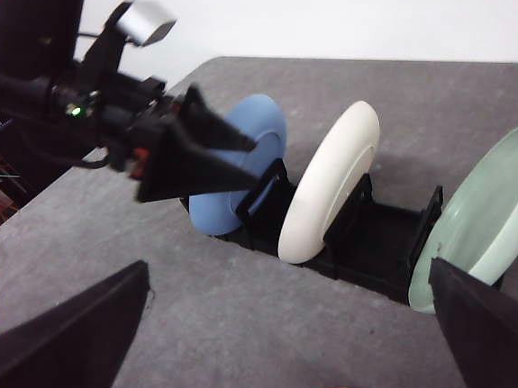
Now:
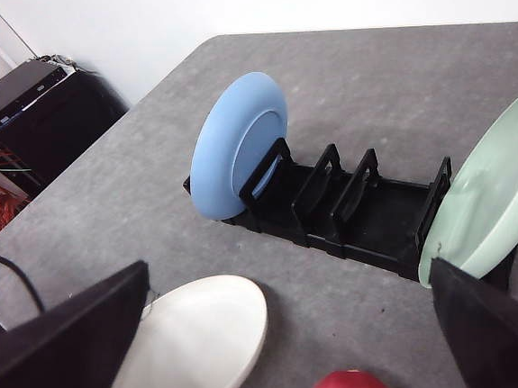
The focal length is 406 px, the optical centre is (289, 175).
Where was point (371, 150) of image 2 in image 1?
[366, 175]
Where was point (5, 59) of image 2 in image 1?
hidden
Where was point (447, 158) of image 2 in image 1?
[439, 187]
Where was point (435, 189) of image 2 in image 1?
[427, 216]
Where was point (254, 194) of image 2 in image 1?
[250, 211]
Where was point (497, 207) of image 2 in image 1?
[486, 236]
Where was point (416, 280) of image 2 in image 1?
[406, 303]
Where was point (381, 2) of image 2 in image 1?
[380, 35]
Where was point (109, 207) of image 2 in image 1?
[101, 217]
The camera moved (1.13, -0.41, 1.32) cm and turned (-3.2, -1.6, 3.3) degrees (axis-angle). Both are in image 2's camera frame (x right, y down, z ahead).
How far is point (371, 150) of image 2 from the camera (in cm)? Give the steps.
Match in image 1: (366, 175)
Lens distortion: small
Corrected for the turn = (366, 175) rotated by (3.2, 1.6, -3.3) degrees = (377, 147)
Shift in x = 377 - 371 = 6 px, too small to triangulate
Estimated depth ≈ 47.9 cm
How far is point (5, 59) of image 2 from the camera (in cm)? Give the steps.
Match in image 1: hidden, so can't triangulate
Estimated depth ≈ 207.6 cm
